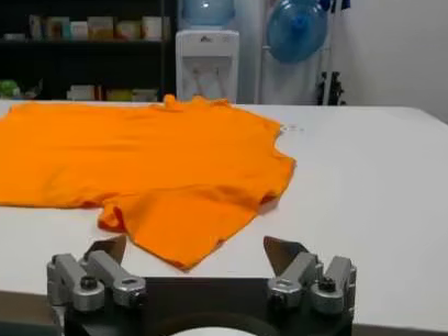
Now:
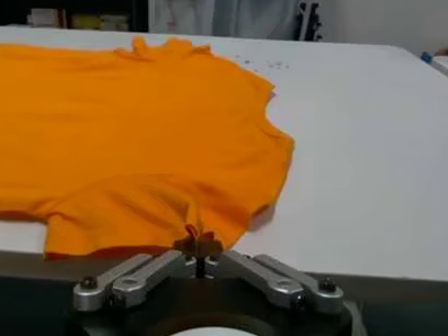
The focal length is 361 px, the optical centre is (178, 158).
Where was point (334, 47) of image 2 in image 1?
[349, 110]
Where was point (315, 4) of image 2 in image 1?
[336, 73]
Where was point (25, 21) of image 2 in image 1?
[65, 96]
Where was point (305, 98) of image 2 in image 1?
[317, 157]
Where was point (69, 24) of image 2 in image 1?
[104, 98]
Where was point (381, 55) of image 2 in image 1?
[396, 116]
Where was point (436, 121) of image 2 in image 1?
out of view
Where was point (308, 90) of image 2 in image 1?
[320, 150]
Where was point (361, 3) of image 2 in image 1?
[382, 70]
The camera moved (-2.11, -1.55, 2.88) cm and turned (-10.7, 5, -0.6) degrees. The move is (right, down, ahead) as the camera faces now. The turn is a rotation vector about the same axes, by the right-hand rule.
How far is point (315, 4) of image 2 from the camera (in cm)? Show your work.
Same point in image 1: (336, 73)
Lens distortion: small
Corrected for the turn = (336, 73) rotated by (10.7, -5, 0.6) degrees = (310, 4)
Disparity in x = 310 − 315 = -5 px, too small to triangulate
Depth ≈ 184.7 cm
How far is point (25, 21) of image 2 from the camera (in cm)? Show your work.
Same point in image 1: (65, 96)
Lens distortion: small
Corrected for the turn = (65, 96) rotated by (10.7, -5, 0.6) degrees = (23, 19)
Disparity in x = 23 − 25 = -2 px, too small to triangulate
Depth ≈ 204.6 cm
